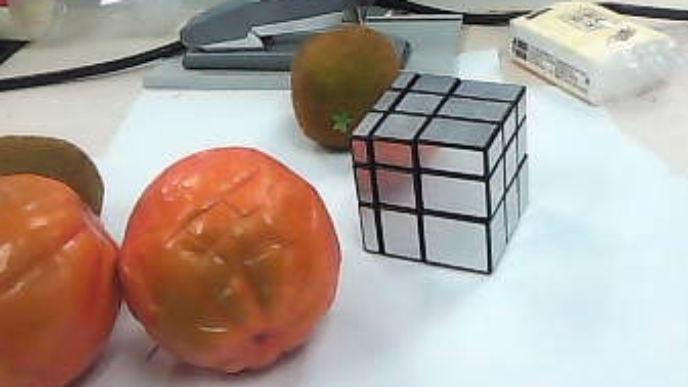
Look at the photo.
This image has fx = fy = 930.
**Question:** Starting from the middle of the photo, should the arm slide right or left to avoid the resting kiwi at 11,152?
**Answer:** right

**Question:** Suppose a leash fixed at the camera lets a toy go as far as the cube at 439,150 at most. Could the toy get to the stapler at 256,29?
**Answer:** no

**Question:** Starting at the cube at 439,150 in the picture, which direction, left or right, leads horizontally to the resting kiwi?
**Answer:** left

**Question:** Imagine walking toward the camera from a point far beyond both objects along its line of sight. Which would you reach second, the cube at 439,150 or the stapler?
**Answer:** the cube

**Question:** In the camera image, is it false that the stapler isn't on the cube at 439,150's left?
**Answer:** yes

